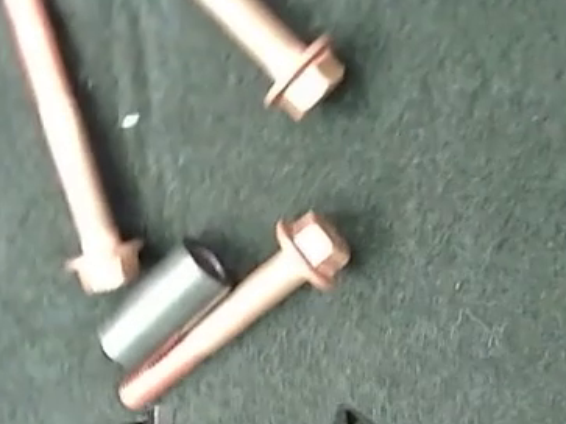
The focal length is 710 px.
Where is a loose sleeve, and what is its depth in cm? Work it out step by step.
Position in the image: (161, 304)
Edge pixels: (106, 355), (217, 257)
Size in pixels = √((217 - 106)² + (355 - 257)²) = 148 px
Actual size ≈ 3.7 cm
Distance = focal length × actual size / size in pixels = 710 × 3.7 / 148 = 17.8 cm
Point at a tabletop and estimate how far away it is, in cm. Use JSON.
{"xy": [554, 240], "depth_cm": 16.8}
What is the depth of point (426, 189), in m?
0.166
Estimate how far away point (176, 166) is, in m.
0.170
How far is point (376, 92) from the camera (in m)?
0.159
